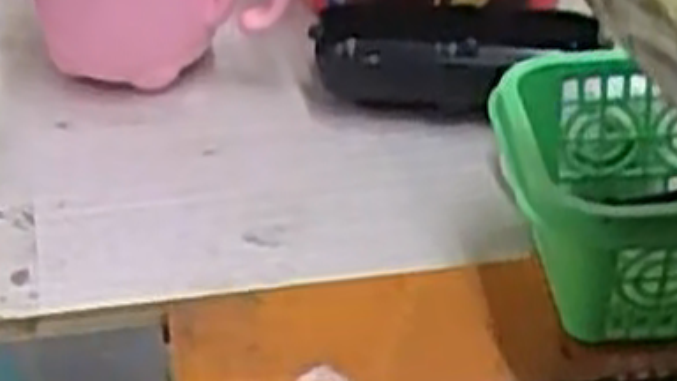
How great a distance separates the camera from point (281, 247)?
1.528 ft

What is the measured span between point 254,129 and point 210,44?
56 millimetres

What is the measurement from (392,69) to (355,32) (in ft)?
0.069

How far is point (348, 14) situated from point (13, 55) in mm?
145

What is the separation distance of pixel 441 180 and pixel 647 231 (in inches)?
4.81

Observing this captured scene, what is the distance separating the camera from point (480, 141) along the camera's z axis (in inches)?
20.27

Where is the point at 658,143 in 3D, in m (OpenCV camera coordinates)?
(0.104, -0.015, 0.462)

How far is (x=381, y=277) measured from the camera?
44.9 cm

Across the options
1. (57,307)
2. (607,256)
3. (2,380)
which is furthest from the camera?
(2,380)

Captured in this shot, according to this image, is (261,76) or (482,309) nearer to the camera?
(482,309)

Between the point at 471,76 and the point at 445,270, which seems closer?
the point at 445,270

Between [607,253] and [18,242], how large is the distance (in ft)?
0.671

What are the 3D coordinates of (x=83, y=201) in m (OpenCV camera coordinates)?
(-0.090, 0.004, 0.479)

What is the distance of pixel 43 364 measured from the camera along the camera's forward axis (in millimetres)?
1343

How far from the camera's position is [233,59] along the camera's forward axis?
0.559m

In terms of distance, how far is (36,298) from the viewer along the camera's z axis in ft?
1.449

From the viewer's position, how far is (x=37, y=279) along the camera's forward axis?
0.448 m

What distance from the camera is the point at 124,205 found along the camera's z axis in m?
0.482

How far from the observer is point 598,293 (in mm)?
404

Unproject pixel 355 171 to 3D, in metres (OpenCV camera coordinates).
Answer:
(0.006, -0.007, 0.498)

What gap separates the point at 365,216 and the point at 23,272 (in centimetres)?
11.8

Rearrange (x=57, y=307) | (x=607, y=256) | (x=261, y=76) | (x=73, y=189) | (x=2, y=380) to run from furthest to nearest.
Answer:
(x=2, y=380) > (x=261, y=76) > (x=73, y=189) > (x=57, y=307) > (x=607, y=256)

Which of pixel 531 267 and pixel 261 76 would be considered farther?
pixel 261 76
